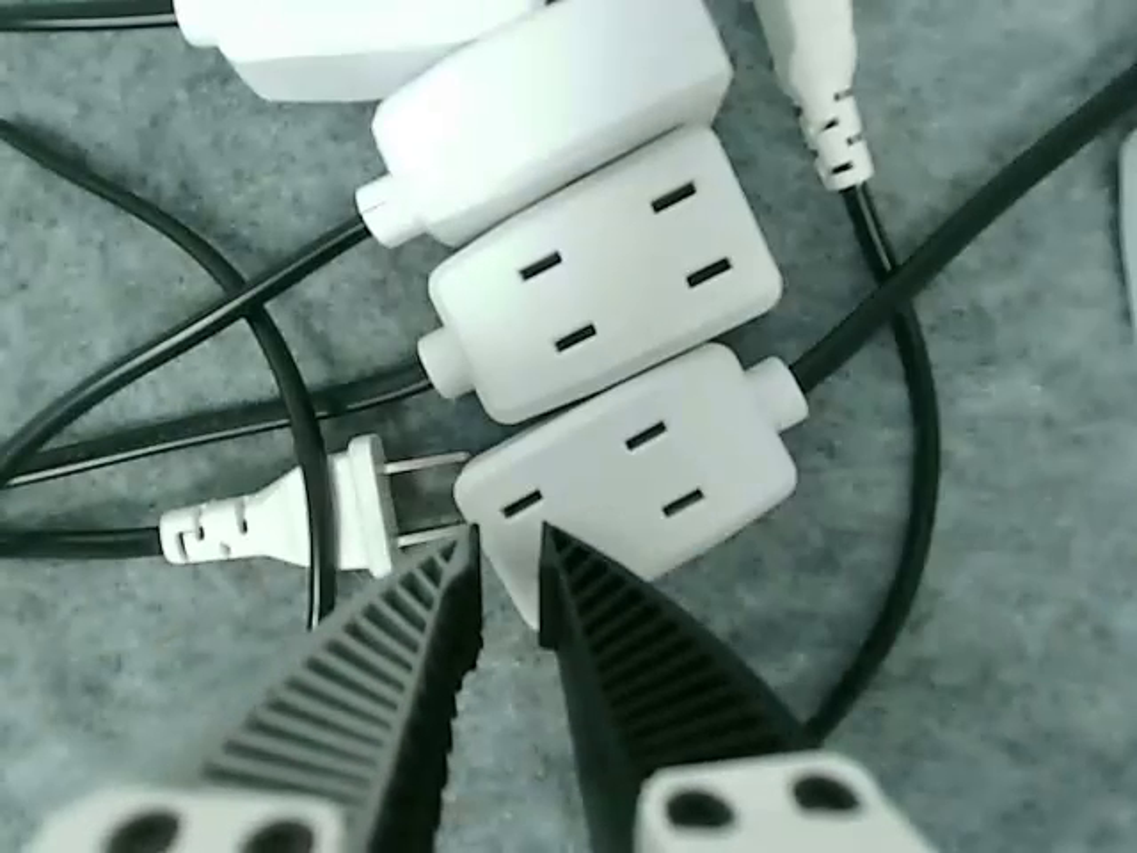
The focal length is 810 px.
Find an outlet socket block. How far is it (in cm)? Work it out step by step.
Location: (640, 454)
Edges: (488, 555), (771, 416)
Apparent span = √((771 - 488)² + (555 - 416)²) = 315 px
Physical span ≈ 4.4 cm
Depth = focal length × physical span / apparent span = 810 × 4.4 / 315 = 11.3 cm
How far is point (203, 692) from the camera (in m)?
0.132
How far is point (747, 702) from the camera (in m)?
0.086
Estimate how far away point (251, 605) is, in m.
0.128
